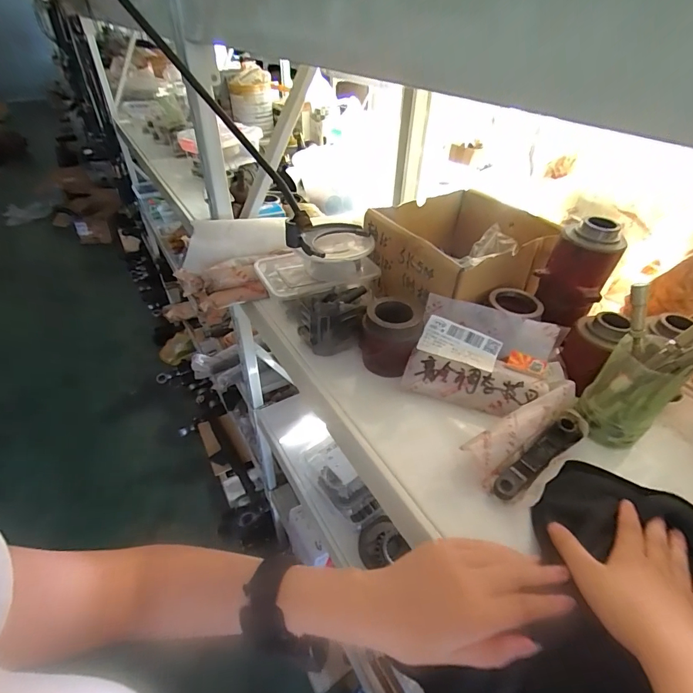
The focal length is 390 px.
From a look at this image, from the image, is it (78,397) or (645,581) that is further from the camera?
(78,397)

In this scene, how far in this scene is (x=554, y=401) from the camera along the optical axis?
0.407 meters

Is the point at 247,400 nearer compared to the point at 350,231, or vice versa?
the point at 350,231

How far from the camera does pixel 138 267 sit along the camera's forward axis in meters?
2.468

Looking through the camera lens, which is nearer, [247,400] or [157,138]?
[247,400]

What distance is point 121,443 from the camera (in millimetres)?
1785

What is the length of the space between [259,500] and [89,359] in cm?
137.5

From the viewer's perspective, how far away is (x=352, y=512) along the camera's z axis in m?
0.664

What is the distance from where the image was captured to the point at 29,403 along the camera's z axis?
1.834m

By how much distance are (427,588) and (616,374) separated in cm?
28.3

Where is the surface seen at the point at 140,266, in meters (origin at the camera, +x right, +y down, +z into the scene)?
(-1.308, -0.508, 2.465)

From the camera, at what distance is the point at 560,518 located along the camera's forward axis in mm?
340

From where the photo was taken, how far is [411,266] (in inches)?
20.39

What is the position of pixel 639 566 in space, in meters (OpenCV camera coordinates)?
(0.215, 0.161, 0.285)

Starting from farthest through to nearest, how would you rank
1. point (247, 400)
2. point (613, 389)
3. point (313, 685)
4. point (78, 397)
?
point (78, 397) > point (313, 685) > point (247, 400) > point (613, 389)

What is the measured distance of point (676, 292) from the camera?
50.3 centimetres

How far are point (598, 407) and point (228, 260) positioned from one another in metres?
0.497

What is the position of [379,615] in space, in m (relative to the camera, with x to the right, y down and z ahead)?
(0.024, 0.194, 0.280)

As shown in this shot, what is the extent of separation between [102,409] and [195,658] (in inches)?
46.70

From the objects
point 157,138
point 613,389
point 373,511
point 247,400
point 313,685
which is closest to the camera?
point 613,389

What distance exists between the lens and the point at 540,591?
282mm

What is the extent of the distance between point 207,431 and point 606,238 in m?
1.362

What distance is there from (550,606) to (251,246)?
54.3 centimetres
